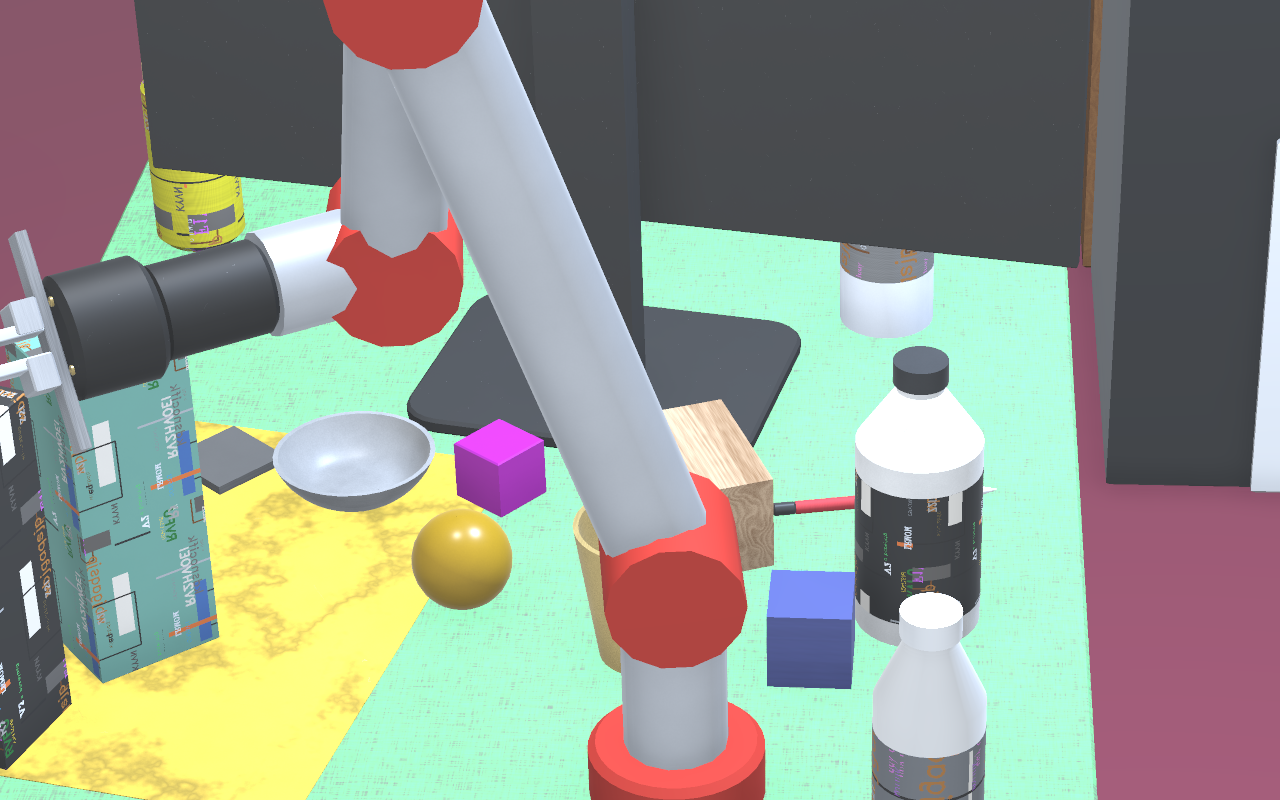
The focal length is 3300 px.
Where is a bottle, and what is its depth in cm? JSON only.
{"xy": [929, 710], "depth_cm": 155.7}
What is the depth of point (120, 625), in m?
1.79
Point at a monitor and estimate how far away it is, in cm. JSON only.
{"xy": [686, 148], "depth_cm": 196.6}
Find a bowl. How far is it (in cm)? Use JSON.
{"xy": [354, 459], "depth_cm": 198.9}
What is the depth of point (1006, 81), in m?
1.89
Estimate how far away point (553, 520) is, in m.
1.94
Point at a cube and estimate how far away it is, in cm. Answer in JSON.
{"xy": [810, 629], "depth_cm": 176.4}
